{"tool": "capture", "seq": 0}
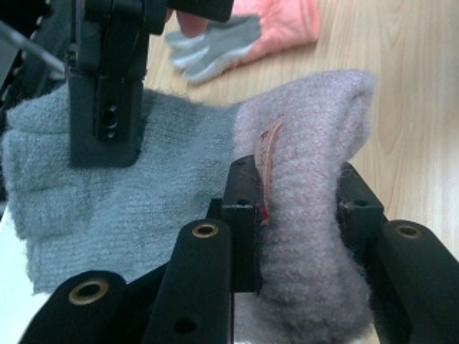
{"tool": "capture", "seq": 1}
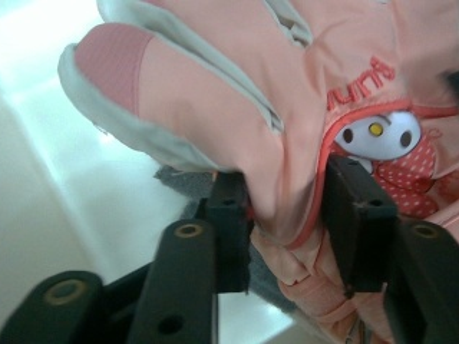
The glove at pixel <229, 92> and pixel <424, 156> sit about 5.9 cm from each other.
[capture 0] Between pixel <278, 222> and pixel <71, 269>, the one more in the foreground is pixel <278, 222>.
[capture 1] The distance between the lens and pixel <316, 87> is 7.8 cm.
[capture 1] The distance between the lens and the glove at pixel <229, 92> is 7.6 cm.
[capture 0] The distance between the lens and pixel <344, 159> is 9.3 cm.
